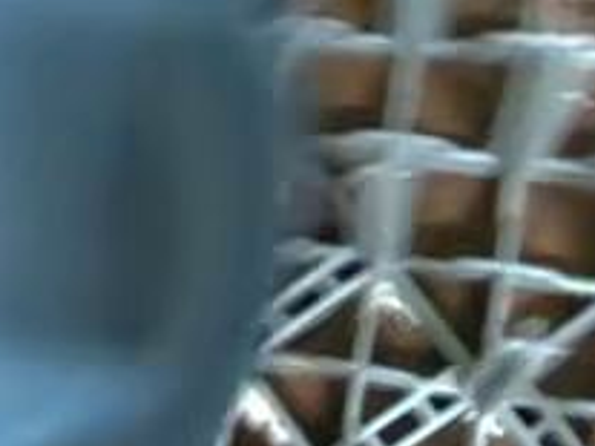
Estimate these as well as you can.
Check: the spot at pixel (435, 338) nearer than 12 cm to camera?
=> no
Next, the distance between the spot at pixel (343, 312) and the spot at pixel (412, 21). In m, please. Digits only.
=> 0.099
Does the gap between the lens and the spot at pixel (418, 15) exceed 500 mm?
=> no
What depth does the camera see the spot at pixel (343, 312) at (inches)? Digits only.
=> 11.9
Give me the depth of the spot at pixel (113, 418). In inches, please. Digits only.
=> 8.3
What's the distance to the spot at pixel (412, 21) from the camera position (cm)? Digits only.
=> 32.6
